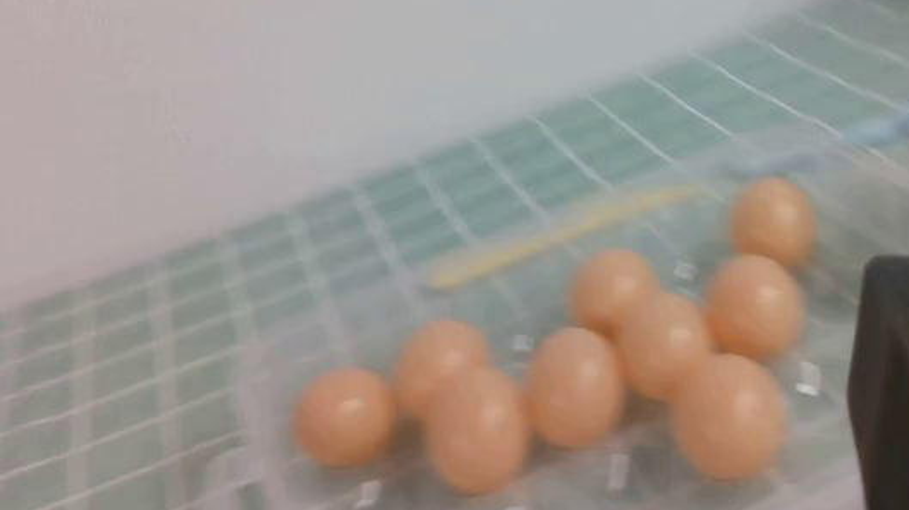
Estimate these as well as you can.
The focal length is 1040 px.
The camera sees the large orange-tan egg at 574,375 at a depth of 43.5cm.
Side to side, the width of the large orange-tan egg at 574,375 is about 4.0cm.
